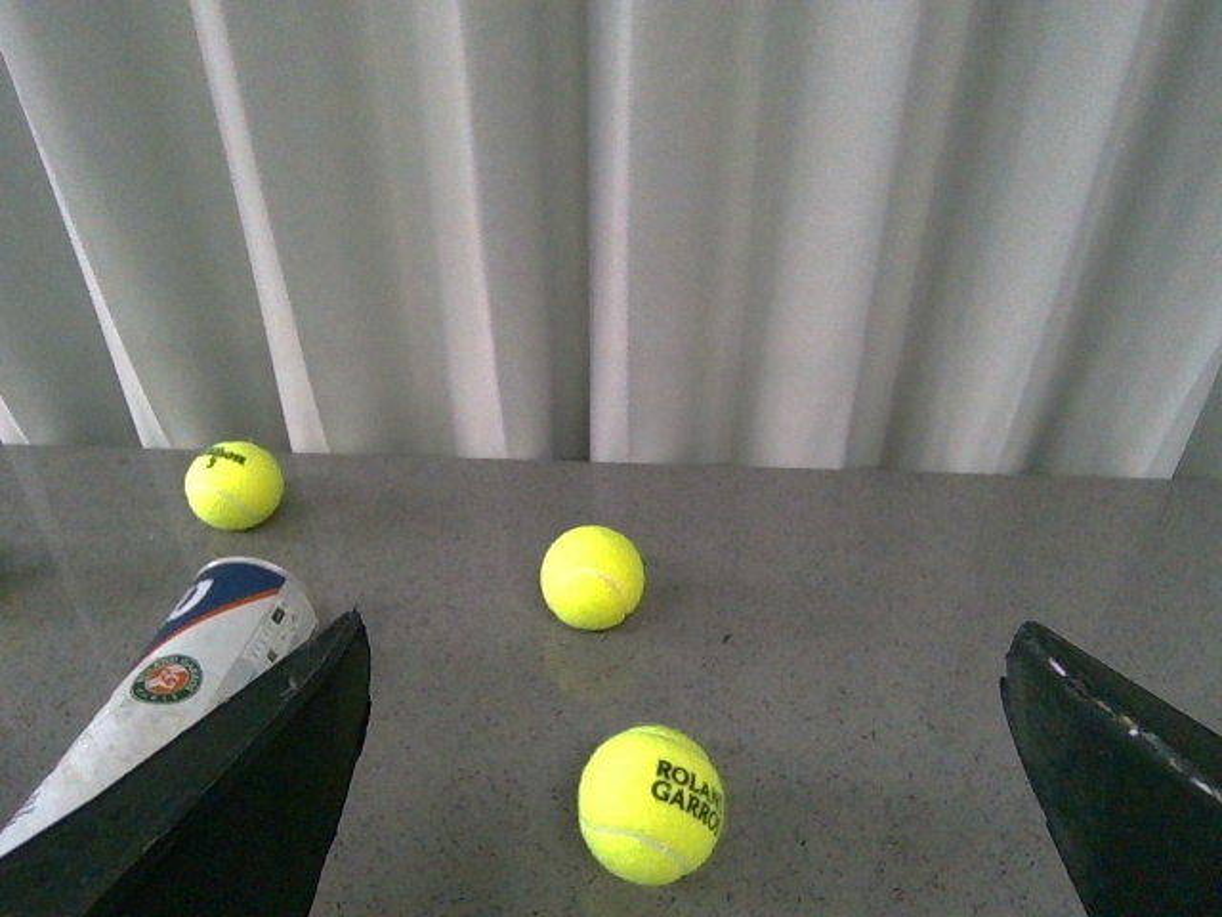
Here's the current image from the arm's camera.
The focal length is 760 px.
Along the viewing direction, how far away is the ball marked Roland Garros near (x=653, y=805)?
332 millimetres
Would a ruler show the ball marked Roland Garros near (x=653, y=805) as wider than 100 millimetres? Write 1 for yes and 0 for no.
0
